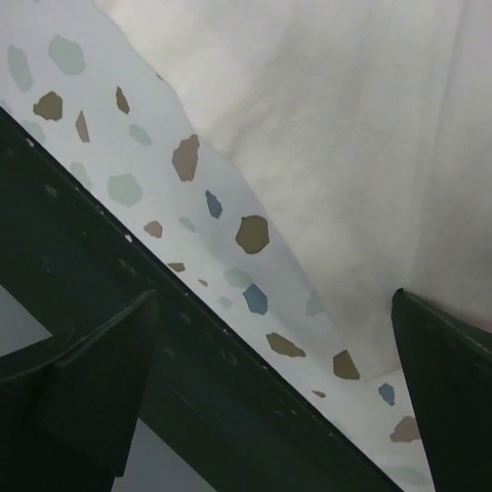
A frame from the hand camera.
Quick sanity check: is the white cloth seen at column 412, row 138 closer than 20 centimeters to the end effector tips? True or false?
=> true
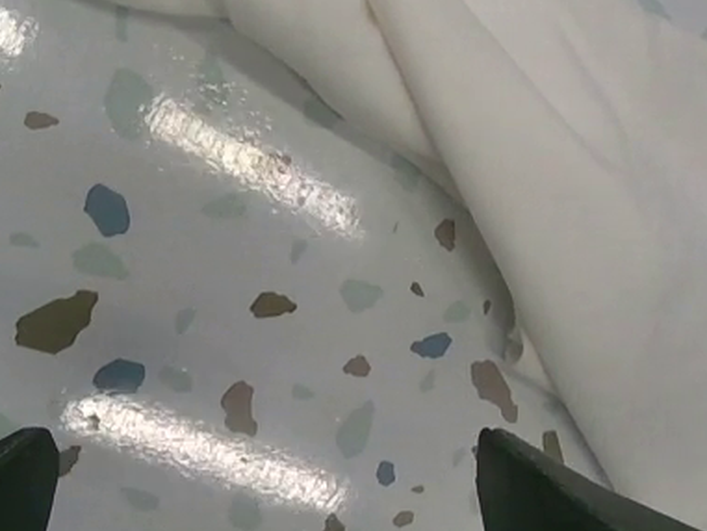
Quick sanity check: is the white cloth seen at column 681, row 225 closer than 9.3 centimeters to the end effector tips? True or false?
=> false
